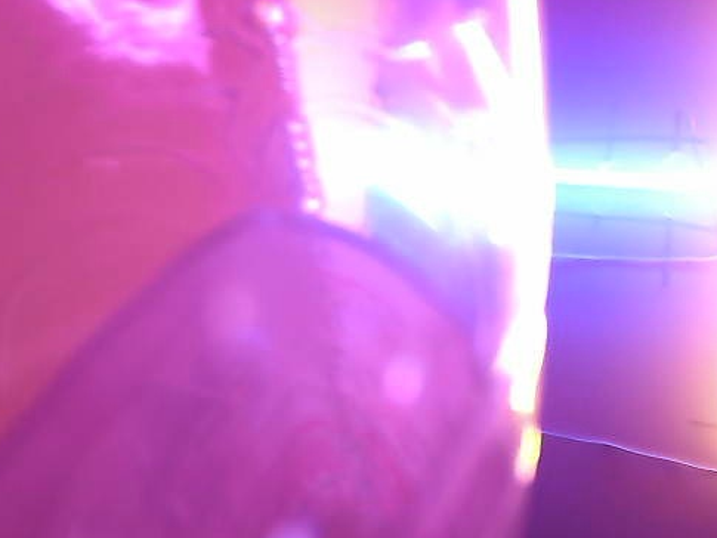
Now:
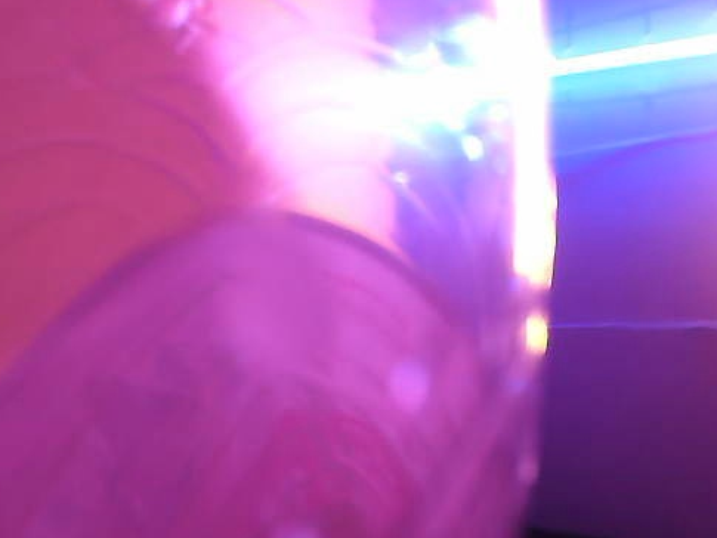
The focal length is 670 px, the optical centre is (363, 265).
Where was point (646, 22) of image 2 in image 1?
[607, 150]
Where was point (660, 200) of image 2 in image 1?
[591, 315]
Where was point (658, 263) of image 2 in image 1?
[579, 375]
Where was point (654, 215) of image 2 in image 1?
[583, 328]
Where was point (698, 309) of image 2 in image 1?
[608, 427]
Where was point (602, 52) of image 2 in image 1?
[563, 167]
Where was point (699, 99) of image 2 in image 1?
[642, 230]
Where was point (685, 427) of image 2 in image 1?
out of view
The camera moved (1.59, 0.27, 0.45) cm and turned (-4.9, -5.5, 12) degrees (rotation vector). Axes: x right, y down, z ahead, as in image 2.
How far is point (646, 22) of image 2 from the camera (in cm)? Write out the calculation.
In image 1: (607, 150)
Lens distortion: small
Without the rotation = (607, 150) rotated by (4.9, 5.5, -12) degrees = (651, 26)
Disparity in x = 651 - 646 = 5 px, too small to triangulate
Depth by eye ≈ 150.6 cm
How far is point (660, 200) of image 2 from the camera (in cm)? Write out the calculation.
In image 1: (591, 315)
Lens distortion: small
Without the rotation = (591, 315) rotated by (4.9, 5.5, -12) degrees = (665, 202)
Disparity in x = 665 - 660 = 5 px, too small to triangulate
Depth by eye ≈ 154.1 cm
